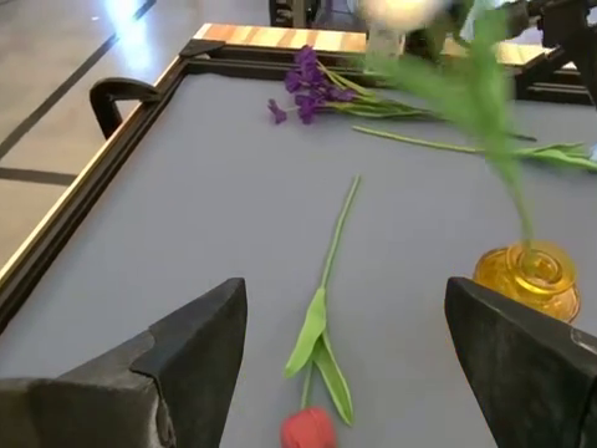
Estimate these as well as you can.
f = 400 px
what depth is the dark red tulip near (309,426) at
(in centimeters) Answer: 27.3 cm
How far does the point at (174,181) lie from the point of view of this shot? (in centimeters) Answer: 48.9 cm
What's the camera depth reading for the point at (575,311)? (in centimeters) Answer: 27.0 cm
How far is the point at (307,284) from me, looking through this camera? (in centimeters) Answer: 38.8 cm
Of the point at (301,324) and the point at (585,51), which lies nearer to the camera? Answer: the point at (585,51)
